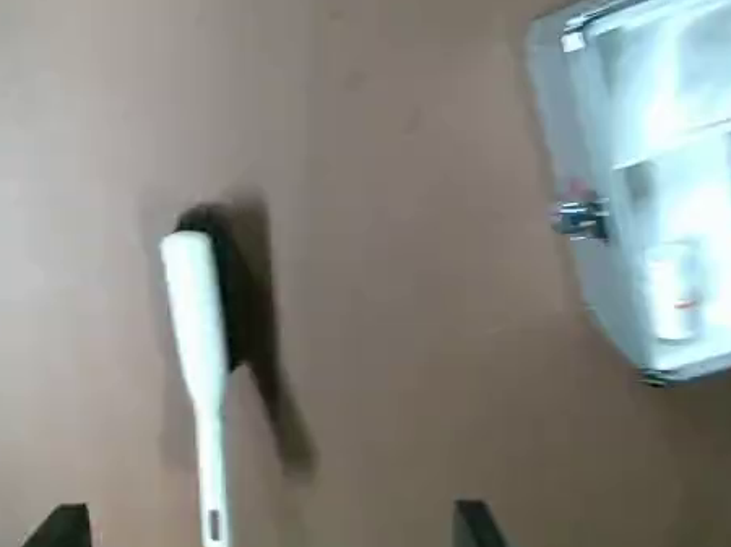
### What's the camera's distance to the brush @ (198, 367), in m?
0.507 m

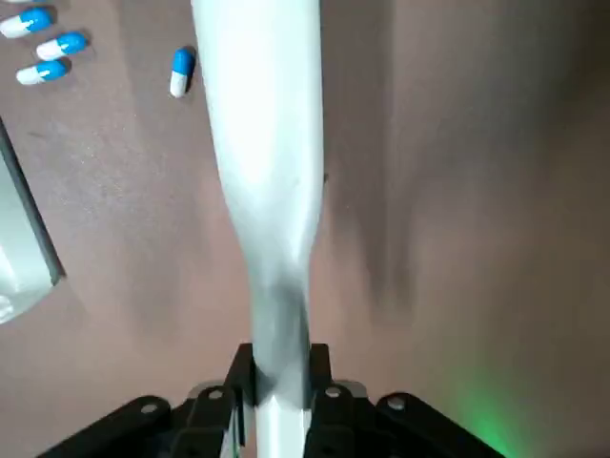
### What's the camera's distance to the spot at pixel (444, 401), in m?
0.305 m

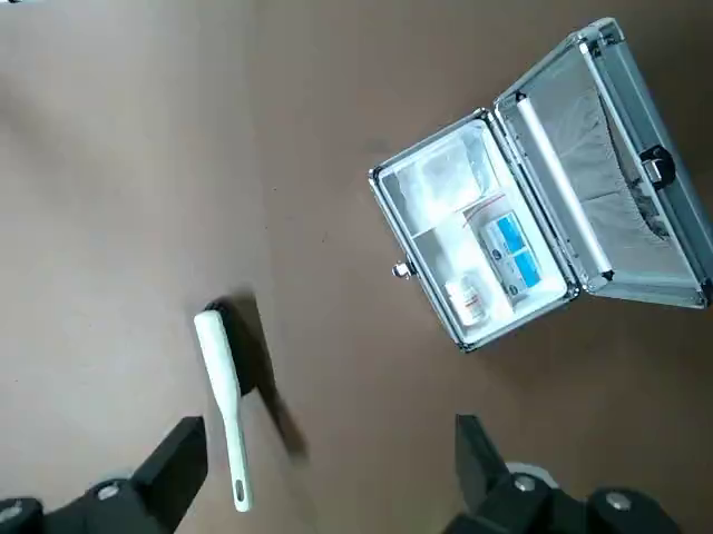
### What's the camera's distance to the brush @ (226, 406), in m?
0.603 m

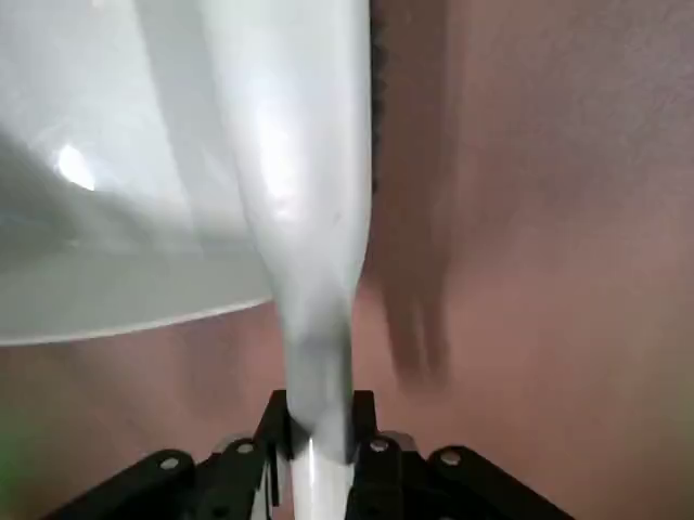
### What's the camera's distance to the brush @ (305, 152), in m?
0.106 m

